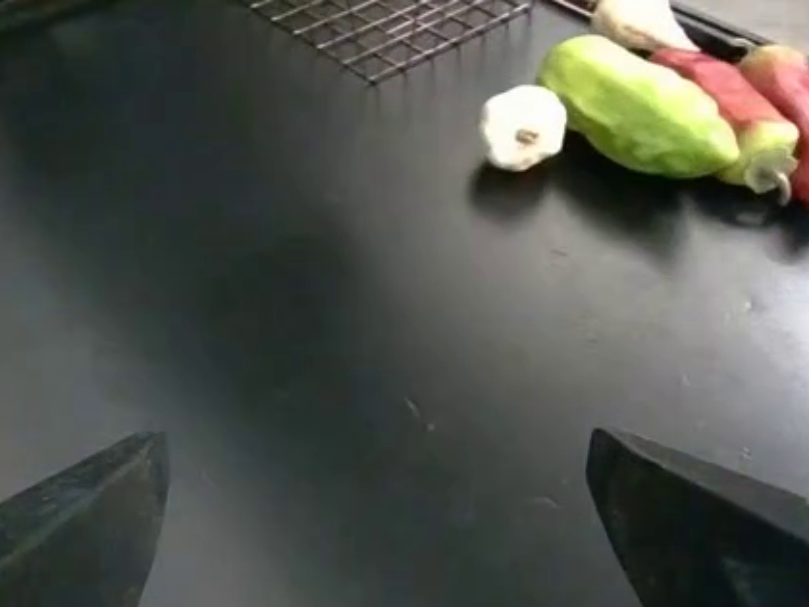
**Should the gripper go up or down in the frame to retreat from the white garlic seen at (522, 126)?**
down

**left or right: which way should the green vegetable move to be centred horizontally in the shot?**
left

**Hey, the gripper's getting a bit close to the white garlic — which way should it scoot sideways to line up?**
right

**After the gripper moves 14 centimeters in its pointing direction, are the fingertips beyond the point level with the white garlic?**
No.

